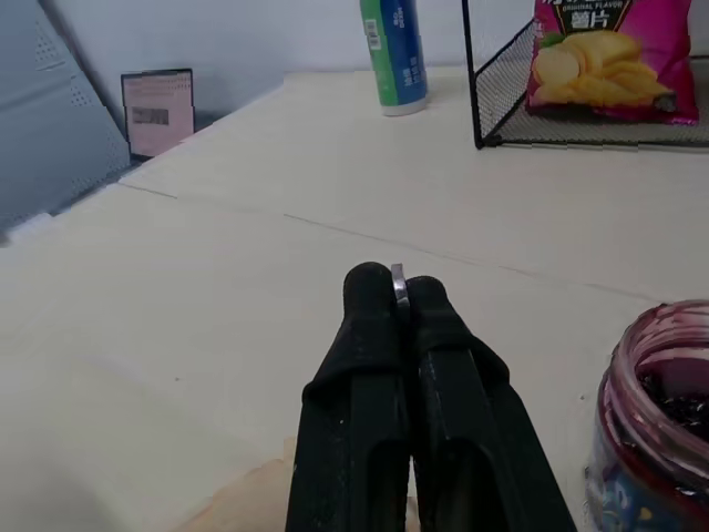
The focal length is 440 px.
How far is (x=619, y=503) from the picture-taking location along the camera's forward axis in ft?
0.420

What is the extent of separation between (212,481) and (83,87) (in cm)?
148.6

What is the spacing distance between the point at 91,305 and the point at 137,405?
0.490 ft

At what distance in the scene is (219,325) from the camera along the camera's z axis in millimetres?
298

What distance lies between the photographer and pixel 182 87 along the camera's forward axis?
3.046 feet

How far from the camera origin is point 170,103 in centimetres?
97.3

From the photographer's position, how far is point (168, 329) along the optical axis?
1.013 feet

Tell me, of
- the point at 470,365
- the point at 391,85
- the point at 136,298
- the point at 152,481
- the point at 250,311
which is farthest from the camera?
the point at 391,85

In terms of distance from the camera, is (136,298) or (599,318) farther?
(136,298)

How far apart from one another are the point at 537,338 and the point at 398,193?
0.190m

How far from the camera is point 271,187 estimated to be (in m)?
0.452

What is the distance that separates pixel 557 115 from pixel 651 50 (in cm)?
10.0

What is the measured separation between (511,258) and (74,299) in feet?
1.178

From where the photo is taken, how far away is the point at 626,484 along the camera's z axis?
0.120 m

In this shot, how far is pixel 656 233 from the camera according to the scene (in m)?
0.256

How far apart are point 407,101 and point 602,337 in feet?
1.214

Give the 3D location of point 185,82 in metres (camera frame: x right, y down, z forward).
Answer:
(-0.346, -0.392, 0.916)

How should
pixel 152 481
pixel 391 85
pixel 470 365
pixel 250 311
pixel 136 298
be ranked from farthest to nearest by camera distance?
pixel 391 85 > pixel 136 298 > pixel 250 311 > pixel 152 481 > pixel 470 365

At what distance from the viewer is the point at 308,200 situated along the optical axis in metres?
0.410

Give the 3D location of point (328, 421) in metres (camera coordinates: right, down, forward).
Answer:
(-0.003, 0.022, 0.063)

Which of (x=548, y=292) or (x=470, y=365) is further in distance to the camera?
(x=548, y=292)

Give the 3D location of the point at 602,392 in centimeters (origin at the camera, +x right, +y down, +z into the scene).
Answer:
(7.6, 3.7, 13.0)

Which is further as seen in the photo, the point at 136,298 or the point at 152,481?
the point at 136,298
